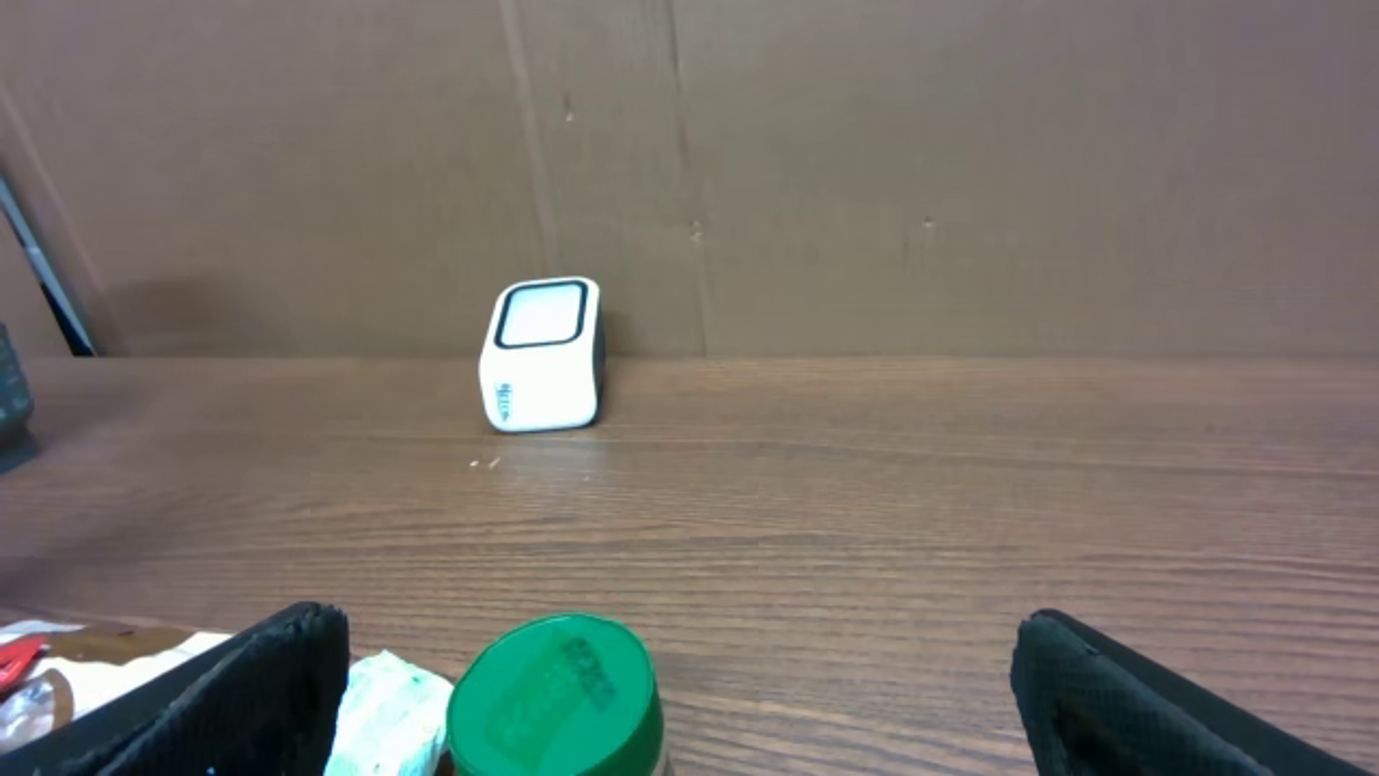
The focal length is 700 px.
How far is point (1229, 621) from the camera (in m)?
0.31
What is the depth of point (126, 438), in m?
0.63
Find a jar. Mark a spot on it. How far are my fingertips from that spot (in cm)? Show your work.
Where the fingertips would meet: pixel (682, 642), depth ≈ 9.5 cm
Jar: pixel (552, 714), depth ≈ 21.2 cm
Forward = object depth − fingertip depth = 21.2 − 9.5 = 11.7 cm
Right of the fingertips ≈ -4.0 cm
Down from the fingertips ≈ 6.5 cm
Straight-line distance = √(forward² + right² + down²) = √(11.7² + (-4.0)² + 6.5²) = 14.0 cm
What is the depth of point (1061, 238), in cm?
53.6
